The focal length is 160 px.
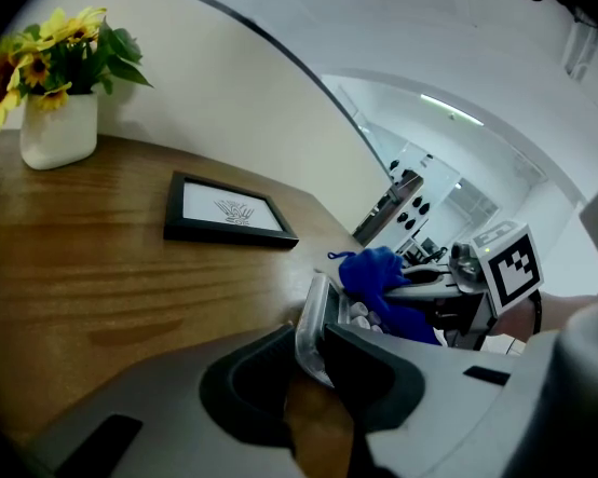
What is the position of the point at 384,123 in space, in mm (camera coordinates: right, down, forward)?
(1795, -2492, 2825)

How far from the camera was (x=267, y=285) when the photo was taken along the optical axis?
0.15m

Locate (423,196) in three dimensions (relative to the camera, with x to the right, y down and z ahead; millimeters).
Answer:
(2291, -803, 2518)

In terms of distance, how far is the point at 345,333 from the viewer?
7.9 centimetres

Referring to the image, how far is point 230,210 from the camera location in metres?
0.19

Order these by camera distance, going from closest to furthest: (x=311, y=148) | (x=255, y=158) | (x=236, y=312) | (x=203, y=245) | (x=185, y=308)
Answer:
(x=185, y=308), (x=236, y=312), (x=203, y=245), (x=255, y=158), (x=311, y=148)

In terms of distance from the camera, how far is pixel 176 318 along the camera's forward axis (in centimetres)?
8.4

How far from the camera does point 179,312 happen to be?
0.291ft

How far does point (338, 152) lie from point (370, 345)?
21.15 inches

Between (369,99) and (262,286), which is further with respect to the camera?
(369,99)

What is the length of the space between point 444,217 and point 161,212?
13.341 feet

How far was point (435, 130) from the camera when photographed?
6.999 feet

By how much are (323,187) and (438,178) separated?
10.423ft

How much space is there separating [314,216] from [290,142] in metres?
0.20

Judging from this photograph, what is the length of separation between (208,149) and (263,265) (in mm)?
284

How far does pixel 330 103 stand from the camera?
13.51 inches

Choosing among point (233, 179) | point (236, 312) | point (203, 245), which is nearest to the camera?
point (236, 312)

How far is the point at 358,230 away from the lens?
1.32m

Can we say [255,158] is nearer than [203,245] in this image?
No

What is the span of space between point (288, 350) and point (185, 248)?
0.12 m

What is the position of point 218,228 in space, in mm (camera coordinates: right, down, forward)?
(-78, -11, 150)

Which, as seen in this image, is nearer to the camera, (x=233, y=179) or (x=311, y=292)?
(x=311, y=292)

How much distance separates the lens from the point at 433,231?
2.88 meters
